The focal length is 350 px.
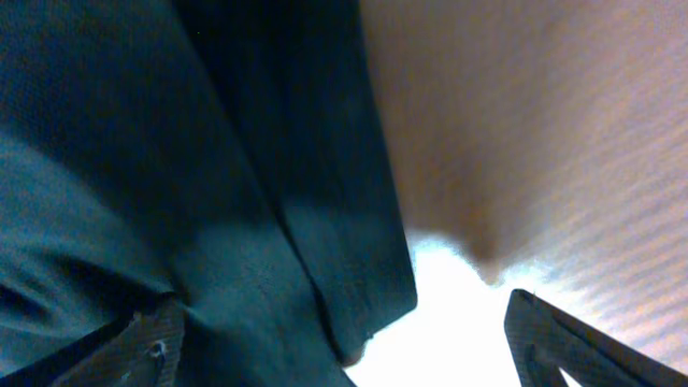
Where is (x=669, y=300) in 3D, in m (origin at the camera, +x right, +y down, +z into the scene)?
(0.094, 0.031, 0.099)

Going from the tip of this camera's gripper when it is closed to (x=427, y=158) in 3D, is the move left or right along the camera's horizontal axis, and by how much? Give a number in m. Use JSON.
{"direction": "right", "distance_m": 0.023}

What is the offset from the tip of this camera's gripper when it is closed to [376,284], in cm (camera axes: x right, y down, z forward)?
(1.1, -0.6, 1.2)

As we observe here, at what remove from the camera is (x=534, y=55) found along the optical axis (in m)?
0.08

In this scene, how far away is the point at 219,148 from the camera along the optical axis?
95mm

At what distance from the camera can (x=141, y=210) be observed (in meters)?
0.10

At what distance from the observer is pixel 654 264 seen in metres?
0.10

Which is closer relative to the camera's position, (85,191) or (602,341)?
(602,341)

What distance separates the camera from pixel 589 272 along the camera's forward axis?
99mm

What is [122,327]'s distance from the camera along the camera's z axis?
7.3 centimetres

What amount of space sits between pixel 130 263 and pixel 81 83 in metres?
0.05

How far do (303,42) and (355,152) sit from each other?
1.20 inches

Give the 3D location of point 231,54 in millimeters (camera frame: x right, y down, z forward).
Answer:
(-27, -35, 87)

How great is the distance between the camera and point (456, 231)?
100mm

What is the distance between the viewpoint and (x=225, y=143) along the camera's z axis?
0.310 ft

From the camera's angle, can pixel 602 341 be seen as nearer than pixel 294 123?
Yes

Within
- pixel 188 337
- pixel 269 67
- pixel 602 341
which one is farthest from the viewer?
pixel 188 337

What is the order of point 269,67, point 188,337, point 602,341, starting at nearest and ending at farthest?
1. point 602,341
2. point 269,67
3. point 188,337

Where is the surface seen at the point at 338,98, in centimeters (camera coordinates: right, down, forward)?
(-0.1, -2.4, 9.1)

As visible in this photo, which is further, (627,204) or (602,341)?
(627,204)

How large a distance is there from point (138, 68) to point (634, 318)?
15.6 cm

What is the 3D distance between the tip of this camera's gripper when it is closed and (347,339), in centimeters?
2.4

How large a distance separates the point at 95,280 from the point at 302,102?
3.33 inches

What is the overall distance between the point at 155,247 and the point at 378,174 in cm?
7.0

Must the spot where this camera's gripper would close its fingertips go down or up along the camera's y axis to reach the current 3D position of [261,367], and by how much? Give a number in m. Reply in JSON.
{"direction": "down", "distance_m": 0.026}

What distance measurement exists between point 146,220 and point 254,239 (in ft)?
0.10

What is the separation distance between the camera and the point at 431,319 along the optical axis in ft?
0.36
